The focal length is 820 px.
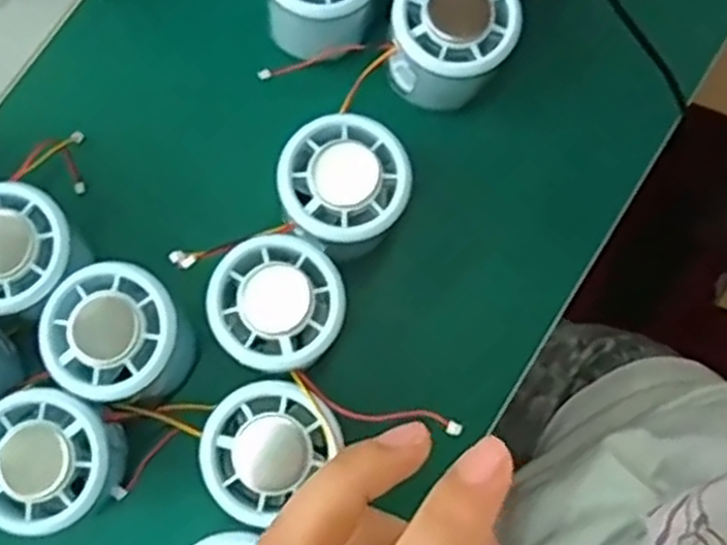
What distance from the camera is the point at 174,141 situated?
1.395ft

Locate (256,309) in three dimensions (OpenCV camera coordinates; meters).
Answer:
(-0.046, 0.016, 0.343)

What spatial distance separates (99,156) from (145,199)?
33 mm

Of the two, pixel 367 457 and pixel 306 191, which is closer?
pixel 367 457

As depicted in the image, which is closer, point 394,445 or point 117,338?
point 394,445

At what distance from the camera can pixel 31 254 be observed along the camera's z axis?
1.109 ft

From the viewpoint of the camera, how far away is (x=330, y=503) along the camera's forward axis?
0.203m

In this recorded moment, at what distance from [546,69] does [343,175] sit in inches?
5.64

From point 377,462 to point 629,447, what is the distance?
315 mm

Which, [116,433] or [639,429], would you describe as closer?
[116,433]

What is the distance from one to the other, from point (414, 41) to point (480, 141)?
8.8 centimetres

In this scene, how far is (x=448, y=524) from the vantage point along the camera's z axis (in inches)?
7.39

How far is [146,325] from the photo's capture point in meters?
0.336

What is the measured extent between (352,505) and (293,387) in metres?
0.141

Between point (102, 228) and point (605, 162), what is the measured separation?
264mm

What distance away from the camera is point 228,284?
34.6 cm

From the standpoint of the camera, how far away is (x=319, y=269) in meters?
0.350

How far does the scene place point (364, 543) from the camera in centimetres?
23.2

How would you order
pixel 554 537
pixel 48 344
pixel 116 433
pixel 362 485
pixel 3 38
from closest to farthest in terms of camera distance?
pixel 362 485
pixel 48 344
pixel 116 433
pixel 3 38
pixel 554 537

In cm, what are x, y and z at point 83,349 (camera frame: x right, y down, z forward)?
(-11.7, 3.2, 33.1)

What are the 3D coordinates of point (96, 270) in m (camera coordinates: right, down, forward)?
(-0.115, -0.001, 0.339)

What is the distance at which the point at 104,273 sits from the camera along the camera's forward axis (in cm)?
33.9

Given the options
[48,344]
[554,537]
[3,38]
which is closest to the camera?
[48,344]
